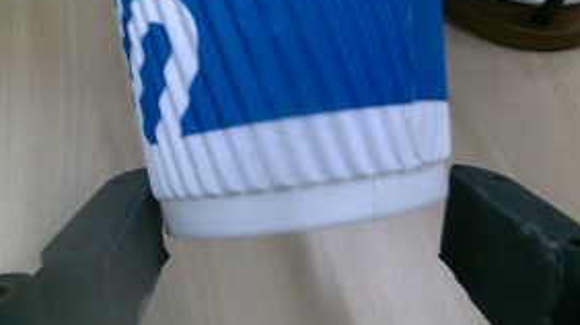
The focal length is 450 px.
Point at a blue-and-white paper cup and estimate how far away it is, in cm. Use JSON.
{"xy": [278, 13], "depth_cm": 7.2}
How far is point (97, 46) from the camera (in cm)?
21.1
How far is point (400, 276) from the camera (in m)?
0.162
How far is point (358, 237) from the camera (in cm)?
16.9
